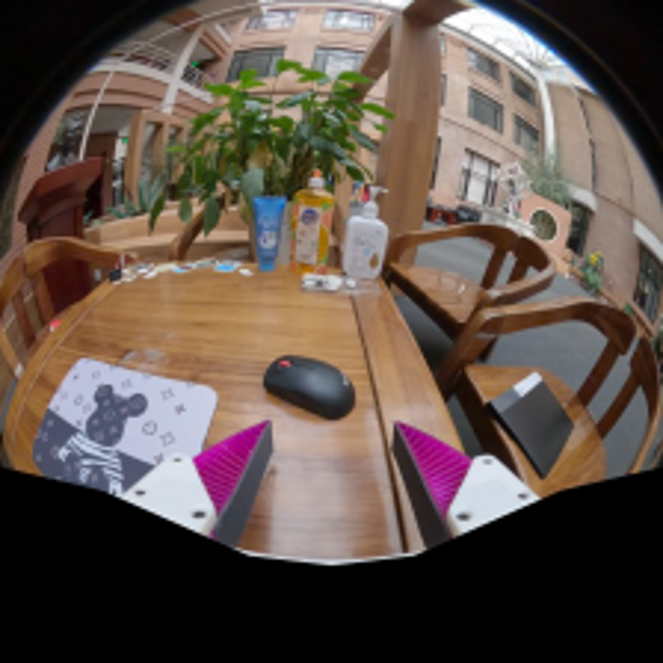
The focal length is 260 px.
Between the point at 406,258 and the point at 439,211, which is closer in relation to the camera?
the point at 406,258

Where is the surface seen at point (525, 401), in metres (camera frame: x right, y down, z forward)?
(0.476, 0.173, 0.484)

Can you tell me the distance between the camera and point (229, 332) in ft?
1.120

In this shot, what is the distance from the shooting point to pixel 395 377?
30.5 centimetres

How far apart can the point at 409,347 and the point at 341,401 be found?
0.530ft

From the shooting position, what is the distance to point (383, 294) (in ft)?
1.644

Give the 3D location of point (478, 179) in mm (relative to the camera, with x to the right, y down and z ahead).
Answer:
(4200, -4359, 5573)

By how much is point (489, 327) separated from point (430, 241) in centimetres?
79.2

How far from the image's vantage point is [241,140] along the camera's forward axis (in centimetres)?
68.3

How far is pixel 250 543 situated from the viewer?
13.1cm

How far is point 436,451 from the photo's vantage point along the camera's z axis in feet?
0.377

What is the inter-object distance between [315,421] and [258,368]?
0.318 ft

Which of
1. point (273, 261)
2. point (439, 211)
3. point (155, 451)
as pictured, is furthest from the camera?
point (439, 211)

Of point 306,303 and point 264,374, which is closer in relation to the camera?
point 264,374

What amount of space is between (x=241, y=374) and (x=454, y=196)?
24.161 feet

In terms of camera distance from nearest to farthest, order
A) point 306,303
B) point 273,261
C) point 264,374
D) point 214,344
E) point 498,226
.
point 264,374 → point 214,344 → point 306,303 → point 273,261 → point 498,226

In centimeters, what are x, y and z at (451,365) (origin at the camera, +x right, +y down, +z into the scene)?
(31.9, 9.3, 63.7)

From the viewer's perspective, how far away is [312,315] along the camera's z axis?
0.409 meters

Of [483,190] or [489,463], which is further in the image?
[483,190]

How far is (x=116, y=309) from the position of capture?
0.351 m

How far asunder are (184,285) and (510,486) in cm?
54.6

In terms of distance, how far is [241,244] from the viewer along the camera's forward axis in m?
1.444

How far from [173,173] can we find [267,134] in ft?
20.039
